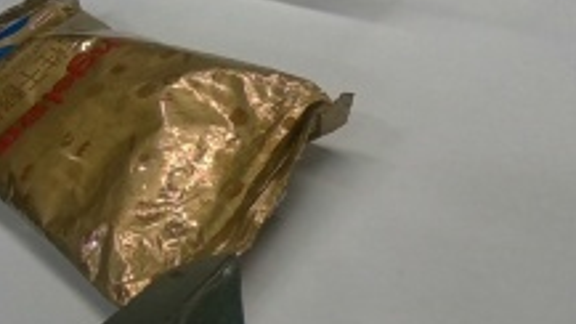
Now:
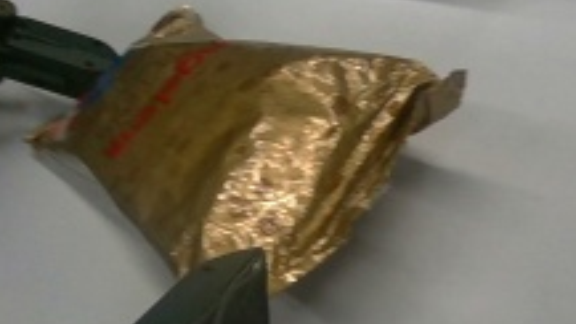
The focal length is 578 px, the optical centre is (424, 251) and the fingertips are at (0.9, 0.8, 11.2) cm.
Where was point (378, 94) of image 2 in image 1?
[274, 108]
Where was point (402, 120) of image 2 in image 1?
[296, 134]
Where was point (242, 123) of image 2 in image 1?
[145, 129]
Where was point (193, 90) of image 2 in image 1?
[87, 92]
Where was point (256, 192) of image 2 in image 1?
[162, 197]
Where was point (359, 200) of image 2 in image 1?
[260, 205]
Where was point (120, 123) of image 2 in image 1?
[5, 118]
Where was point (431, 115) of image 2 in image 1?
[321, 129]
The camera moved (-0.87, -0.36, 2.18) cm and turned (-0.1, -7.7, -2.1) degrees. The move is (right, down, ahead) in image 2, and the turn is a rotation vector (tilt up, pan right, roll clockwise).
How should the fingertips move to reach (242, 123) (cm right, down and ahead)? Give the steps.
In image 1: (145, 129)
Lens distortion: small
Without the rotation = (145, 129) rotated by (0.1, 7.7, 2.1) degrees = (240, 126)
Parallax in y = 126 - 123 = 3 px, too small to triangulate
Depth ≈ 16.9 cm
Right of the camera = (x - centre x) * depth / focal length = (242 - 424) * 16.9 / 578 = -5.3 cm
Down from the camera = (y - centre y) * depth / focal length = (123 - 251) * 16.9 / 578 = -3.7 cm
Offset = (right, down, depth) - fingertips = (-5.3, -3.7, 16.9) - (0.9, 0.8, 11.2) = (-6.2, -4.5, 5.7) cm
Between the fingers? no
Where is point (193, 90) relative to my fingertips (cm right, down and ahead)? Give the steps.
In image 1: (87, 92)
Lens distortion: small
Without the rotation = (87, 92) rotated by (0.1, 7.7, 2.1) degrees = (189, 91)
Parallax in x = 189 - 193 = -4 px, too small to triangulate
Depth ≈ 18.1 cm
Right of the camera = (x - centre x) * depth / focal length = (193 - 424) * 18.1 / 578 = -7.2 cm
Down from the camera = (y - centre y) * depth / focal length = (90 - 251) * 18.1 / 578 = -5.0 cm
Offset = (right, down, depth) - fingertips = (-7.2, -5.0, 18.1) - (0.9, 0.8, 11.2) = (-8.1, -5.8, 6.9) cm
Between the fingers? no
